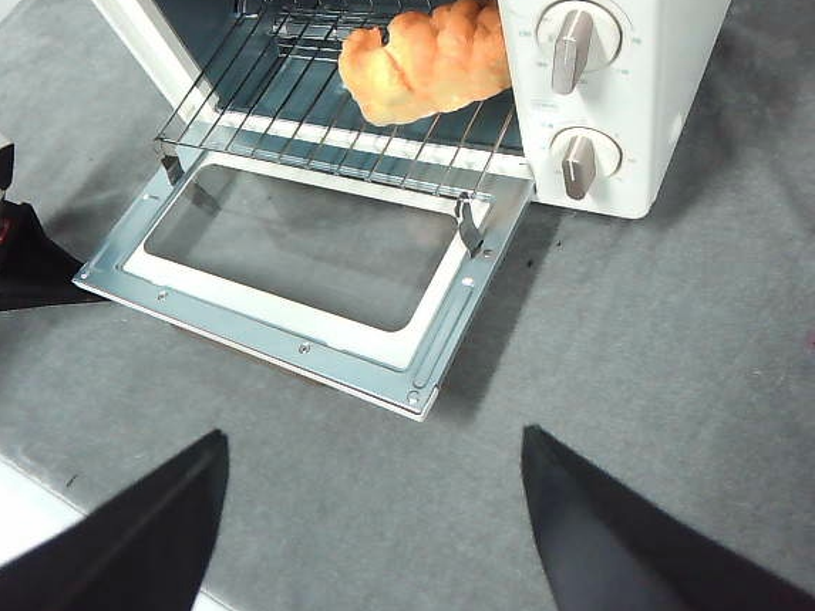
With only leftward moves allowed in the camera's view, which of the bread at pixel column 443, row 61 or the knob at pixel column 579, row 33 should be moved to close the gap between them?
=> The knob
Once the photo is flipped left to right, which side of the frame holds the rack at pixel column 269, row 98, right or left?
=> Right
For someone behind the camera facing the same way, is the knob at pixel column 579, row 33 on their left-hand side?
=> No
